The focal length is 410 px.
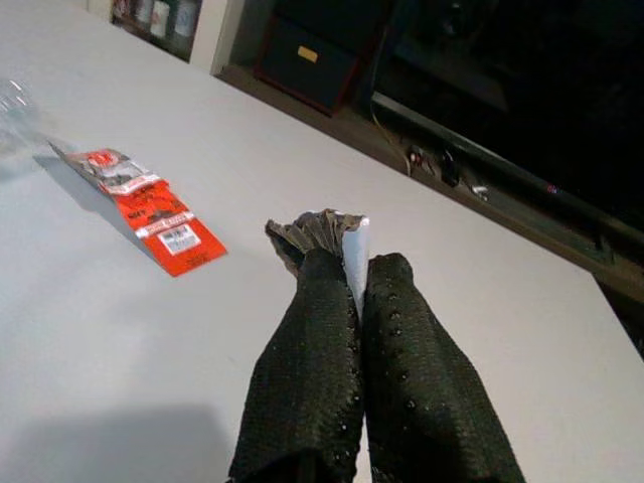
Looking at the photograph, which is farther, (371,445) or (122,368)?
(122,368)

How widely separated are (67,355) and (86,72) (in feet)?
1.251

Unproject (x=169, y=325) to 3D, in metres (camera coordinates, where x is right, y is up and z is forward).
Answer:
(-0.093, -0.054, 0.242)

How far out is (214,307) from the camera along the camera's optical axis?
266 mm

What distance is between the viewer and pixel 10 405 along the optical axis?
17.7cm

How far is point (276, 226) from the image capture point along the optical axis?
11.5 centimetres

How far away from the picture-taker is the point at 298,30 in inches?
38.08

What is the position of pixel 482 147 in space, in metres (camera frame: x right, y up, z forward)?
(0.442, 0.243, 1.125)

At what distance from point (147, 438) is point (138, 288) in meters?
0.095

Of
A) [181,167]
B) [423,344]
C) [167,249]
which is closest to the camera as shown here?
[423,344]

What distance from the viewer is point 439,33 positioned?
1.017 m

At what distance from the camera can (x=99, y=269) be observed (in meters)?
0.251

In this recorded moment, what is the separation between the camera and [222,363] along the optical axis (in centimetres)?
23.6

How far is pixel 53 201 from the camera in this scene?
280 millimetres

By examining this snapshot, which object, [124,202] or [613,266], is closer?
[124,202]

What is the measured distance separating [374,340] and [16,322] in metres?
0.218

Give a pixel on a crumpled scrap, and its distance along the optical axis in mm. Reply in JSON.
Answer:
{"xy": [322, 229], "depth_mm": 95}

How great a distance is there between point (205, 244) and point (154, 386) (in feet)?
0.406
